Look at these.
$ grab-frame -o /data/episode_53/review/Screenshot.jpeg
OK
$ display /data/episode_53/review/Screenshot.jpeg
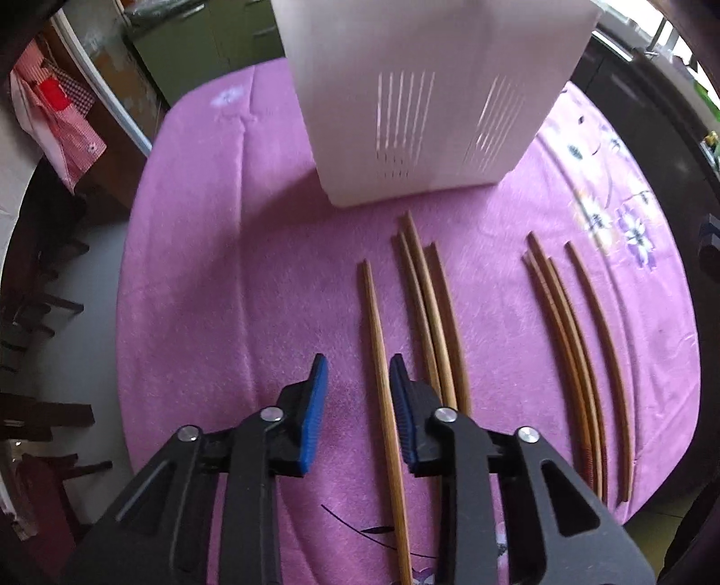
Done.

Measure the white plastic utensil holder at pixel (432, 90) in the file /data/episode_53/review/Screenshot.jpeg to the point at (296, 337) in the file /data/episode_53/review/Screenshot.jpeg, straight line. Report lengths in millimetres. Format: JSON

{"result_mm": 144}

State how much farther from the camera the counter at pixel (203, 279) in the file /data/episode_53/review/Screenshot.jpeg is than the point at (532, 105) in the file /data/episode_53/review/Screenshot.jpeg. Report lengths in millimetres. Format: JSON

{"result_mm": 68}

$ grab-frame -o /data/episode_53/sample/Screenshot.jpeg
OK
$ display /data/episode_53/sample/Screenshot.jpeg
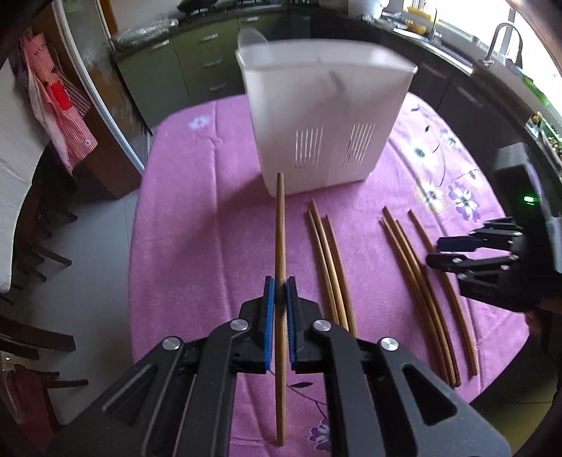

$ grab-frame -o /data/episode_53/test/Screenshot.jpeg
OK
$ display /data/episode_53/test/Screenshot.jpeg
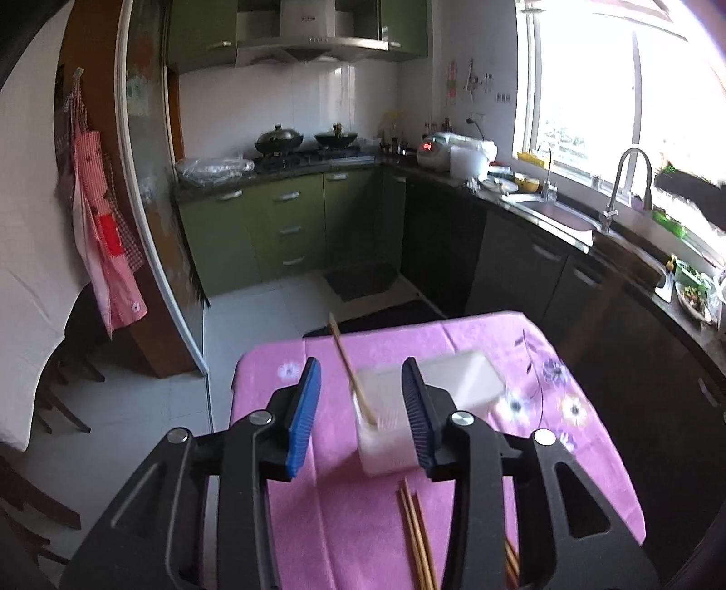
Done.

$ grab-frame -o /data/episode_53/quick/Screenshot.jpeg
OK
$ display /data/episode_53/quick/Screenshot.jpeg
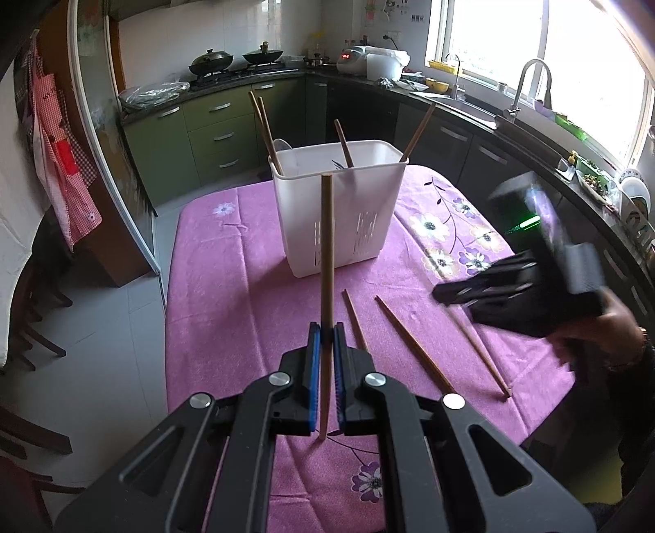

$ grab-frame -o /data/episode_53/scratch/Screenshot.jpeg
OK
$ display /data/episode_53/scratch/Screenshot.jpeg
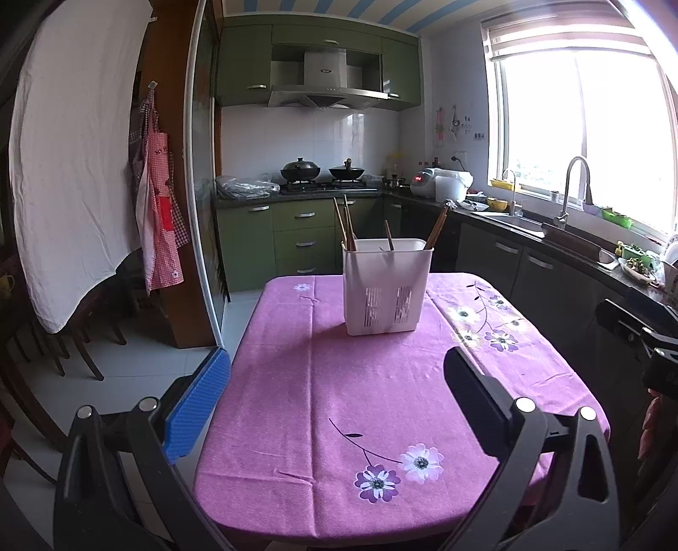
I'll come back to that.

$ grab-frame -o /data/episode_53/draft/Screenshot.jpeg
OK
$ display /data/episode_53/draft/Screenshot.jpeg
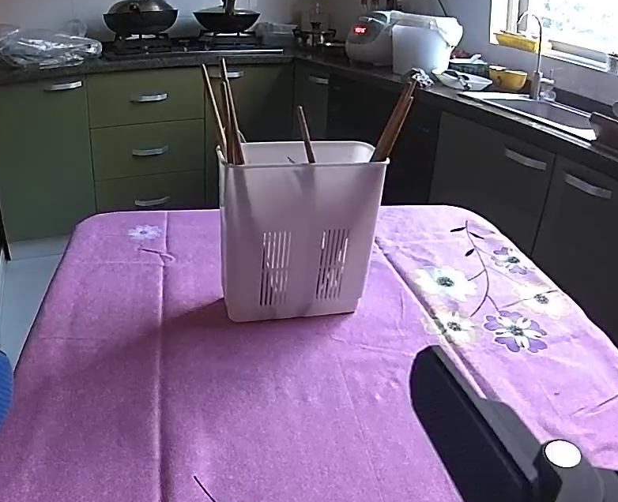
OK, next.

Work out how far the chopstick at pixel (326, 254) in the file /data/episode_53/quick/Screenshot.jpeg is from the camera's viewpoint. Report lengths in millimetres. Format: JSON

{"result_mm": 109}

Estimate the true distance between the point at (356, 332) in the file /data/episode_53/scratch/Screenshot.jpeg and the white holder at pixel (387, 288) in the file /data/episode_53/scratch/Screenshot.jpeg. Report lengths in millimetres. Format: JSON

{"result_mm": 99}

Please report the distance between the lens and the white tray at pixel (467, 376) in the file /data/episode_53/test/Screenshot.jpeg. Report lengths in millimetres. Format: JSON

{"result_mm": 255}

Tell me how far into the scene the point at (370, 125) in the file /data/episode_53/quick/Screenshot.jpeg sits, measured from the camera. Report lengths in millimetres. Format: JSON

{"result_mm": 1205}

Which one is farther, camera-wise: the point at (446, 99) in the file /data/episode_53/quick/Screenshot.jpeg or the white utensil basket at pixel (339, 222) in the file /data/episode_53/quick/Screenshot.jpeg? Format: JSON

{"result": "point at (446, 99) in the file /data/episode_53/quick/Screenshot.jpeg"}

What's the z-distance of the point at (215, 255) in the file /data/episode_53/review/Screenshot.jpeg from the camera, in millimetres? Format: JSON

{"result_mm": 171}

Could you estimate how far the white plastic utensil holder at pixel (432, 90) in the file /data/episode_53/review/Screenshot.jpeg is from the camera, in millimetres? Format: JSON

{"result_mm": 91}

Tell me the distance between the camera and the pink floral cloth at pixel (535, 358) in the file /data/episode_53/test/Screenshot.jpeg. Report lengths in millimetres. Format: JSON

{"result_mm": 457}

